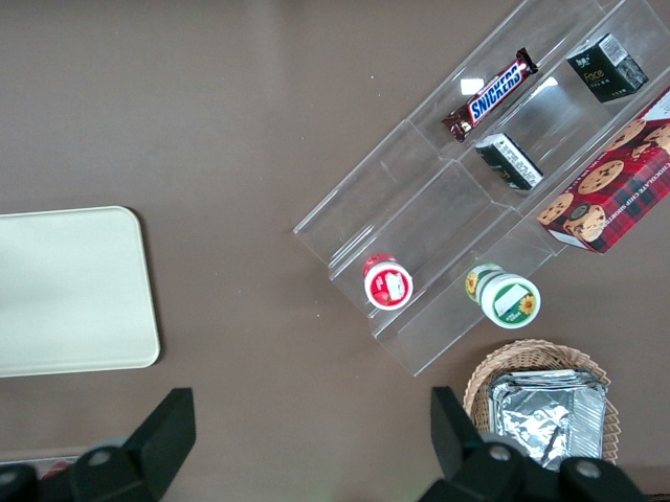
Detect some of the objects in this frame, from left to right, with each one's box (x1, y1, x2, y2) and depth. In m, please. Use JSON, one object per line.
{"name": "clear plastic tray", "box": [294, 0, 670, 374], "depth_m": 0.606}
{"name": "red white round container", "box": [363, 253, 414, 311], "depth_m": 0.429}
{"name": "chocolate bar", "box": [443, 48, 538, 142], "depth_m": 0.514}
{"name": "round wicker basket", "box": [464, 340, 621, 463], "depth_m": 0.634}
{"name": "white green round container", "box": [465, 264, 541, 329], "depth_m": 0.388}

